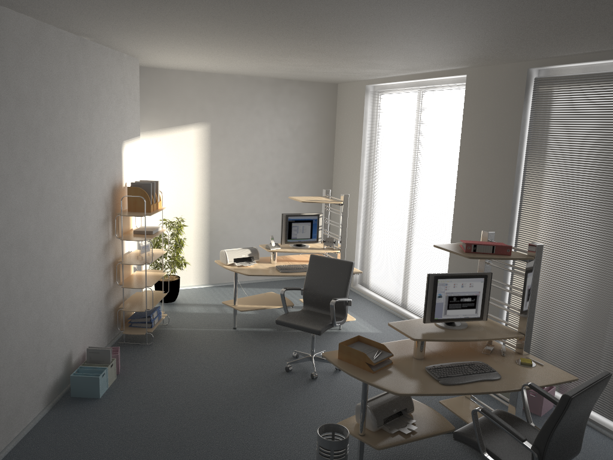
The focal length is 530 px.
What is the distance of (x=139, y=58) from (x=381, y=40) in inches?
121

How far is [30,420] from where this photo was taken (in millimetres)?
4018

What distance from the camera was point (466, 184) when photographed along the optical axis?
559 cm

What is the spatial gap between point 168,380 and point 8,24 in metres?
3.12

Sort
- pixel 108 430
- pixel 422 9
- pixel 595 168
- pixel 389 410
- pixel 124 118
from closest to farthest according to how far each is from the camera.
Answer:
pixel 422 9
pixel 389 410
pixel 108 430
pixel 595 168
pixel 124 118

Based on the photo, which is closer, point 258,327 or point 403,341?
point 403,341

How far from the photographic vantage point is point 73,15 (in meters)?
3.62

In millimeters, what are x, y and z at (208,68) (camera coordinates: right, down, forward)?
(-1226, -2020, 6648)

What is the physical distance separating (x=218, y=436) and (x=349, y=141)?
4.88m

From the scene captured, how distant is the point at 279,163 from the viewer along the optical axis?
783 cm

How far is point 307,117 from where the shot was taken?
788 centimetres

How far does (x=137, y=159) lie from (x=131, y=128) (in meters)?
0.40

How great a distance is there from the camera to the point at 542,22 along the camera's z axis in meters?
3.20

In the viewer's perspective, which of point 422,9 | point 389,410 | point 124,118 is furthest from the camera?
point 124,118

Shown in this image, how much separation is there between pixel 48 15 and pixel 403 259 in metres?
4.71

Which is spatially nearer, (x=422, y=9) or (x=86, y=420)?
(x=422, y=9)

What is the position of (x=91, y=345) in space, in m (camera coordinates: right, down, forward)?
(-2.06, 1.11, 5.07)

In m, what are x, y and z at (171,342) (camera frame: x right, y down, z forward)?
(-1.44, 1.20, 5.66)

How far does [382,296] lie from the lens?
23.7 ft

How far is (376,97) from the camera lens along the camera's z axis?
7.17 metres

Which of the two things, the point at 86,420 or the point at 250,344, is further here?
the point at 250,344

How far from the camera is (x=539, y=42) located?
3873mm

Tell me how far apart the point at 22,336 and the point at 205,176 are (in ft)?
12.8
